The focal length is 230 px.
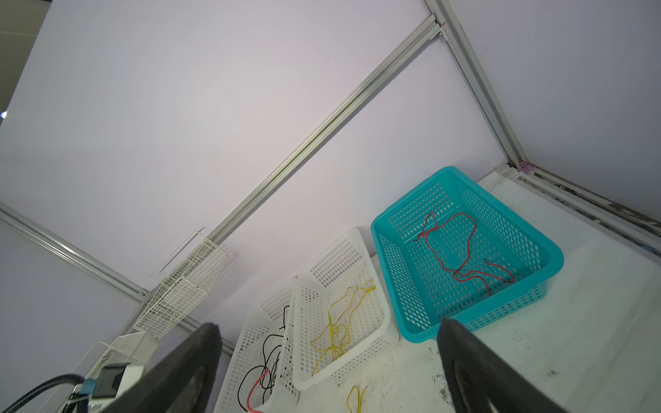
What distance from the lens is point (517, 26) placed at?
363 mm

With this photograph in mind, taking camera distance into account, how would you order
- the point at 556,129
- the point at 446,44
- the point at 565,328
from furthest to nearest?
the point at 446,44
the point at 556,129
the point at 565,328

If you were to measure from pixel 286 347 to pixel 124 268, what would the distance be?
63.3cm

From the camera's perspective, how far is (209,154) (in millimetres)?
619

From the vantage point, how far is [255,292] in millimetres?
852

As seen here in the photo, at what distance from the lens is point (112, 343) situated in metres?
0.68

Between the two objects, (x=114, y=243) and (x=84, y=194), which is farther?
(x=114, y=243)

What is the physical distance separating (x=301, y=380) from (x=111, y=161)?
0.71 metres

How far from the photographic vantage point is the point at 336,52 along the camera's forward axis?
1.708 ft

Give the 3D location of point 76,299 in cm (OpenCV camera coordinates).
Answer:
(-76.3, 28.6, 70.6)

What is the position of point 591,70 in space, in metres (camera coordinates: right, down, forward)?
(0.355, -0.162, 0.310)

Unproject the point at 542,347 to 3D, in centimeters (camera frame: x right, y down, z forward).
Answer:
(32.2, 20.6, 34.5)

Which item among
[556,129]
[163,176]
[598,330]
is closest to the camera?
[598,330]

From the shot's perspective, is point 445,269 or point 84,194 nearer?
point 445,269

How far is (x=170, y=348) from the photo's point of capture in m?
0.82

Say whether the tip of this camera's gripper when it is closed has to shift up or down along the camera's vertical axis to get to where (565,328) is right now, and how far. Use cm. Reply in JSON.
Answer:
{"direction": "down", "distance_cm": 12.8}

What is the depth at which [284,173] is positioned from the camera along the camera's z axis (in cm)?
62.9

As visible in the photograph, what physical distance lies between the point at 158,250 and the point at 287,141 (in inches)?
22.06

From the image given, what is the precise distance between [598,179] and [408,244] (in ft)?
1.28

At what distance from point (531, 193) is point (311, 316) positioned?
61.1 centimetres

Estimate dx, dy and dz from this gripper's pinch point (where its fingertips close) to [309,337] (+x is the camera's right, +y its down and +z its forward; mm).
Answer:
(-43, 286, 513)

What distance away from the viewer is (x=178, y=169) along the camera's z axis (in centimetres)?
63.8

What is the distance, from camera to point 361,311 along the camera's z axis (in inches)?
24.42

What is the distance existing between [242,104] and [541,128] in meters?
0.66

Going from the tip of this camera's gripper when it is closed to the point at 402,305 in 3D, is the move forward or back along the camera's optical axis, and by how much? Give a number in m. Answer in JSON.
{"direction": "forward", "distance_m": 0.354}

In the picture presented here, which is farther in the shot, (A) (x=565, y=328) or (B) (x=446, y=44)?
(B) (x=446, y=44)

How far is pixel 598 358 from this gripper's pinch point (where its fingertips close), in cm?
43.9
